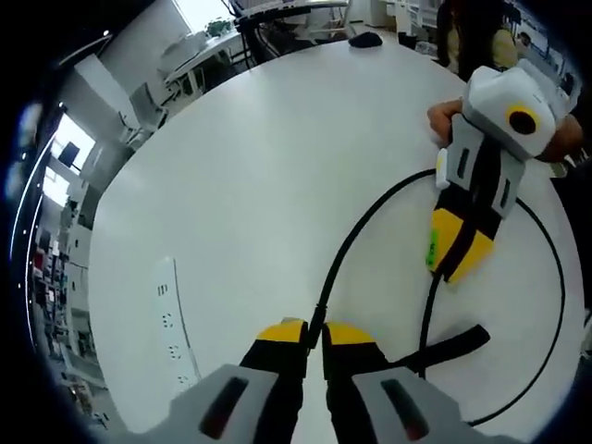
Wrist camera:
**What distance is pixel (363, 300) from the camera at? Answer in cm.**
14.9 centimetres.

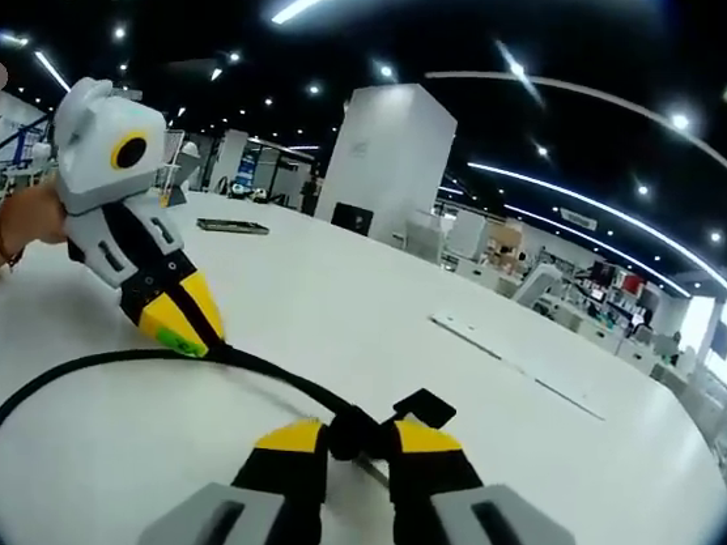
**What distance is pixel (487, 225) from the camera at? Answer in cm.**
223.0 centimetres.

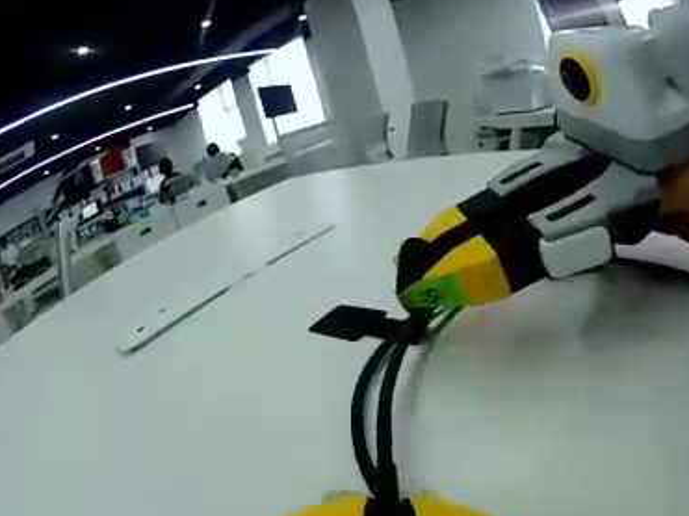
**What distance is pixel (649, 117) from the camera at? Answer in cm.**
12.1 centimetres.

